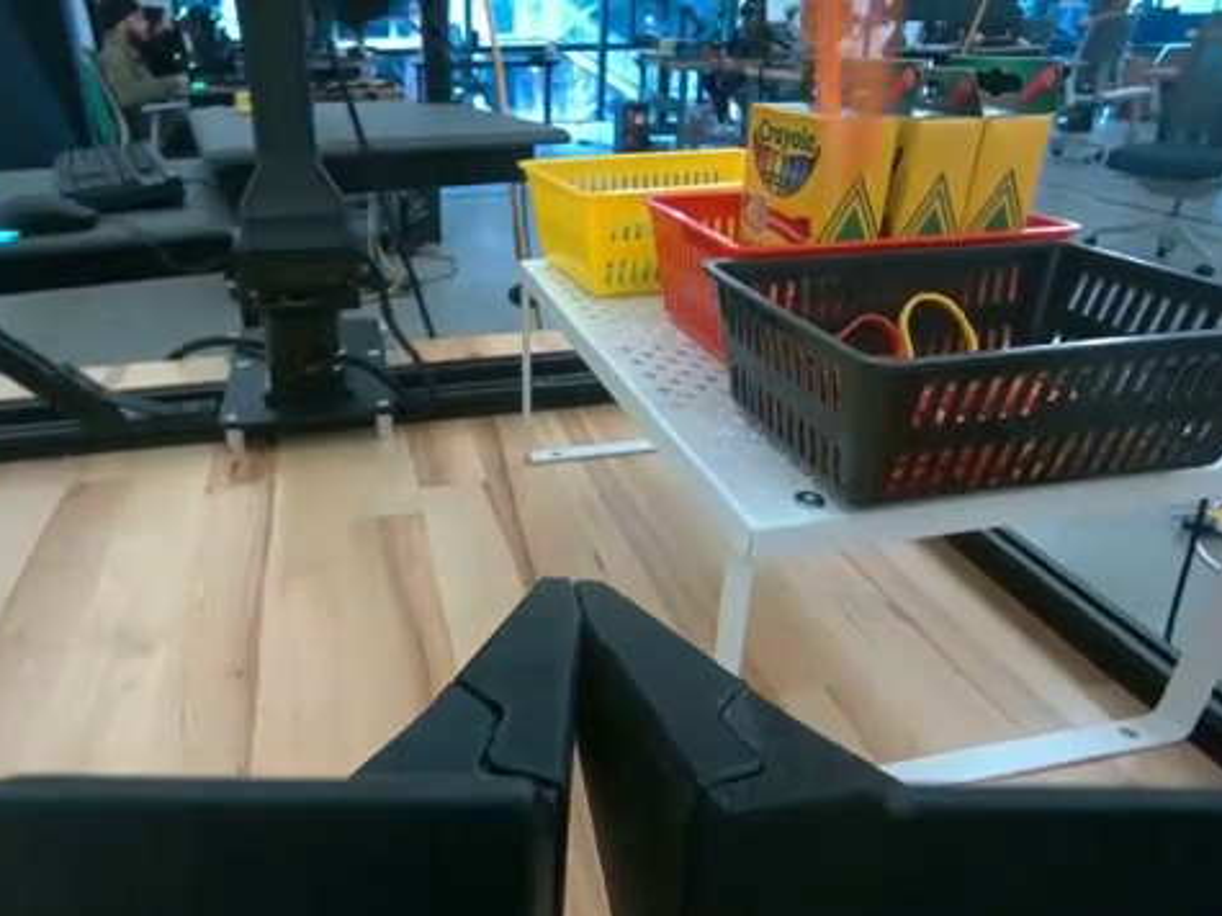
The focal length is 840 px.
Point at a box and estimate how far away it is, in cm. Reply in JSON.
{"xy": [1017, 81], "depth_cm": 32.4}
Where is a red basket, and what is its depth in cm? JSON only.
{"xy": [708, 235], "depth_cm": 33.1}
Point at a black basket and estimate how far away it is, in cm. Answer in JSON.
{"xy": [1125, 371], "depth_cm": 22.7}
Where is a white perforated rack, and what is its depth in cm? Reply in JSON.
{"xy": [657, 371], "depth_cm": 35.3}
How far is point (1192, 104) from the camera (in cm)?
350.5
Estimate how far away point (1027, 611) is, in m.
0.423
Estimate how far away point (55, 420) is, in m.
0.604
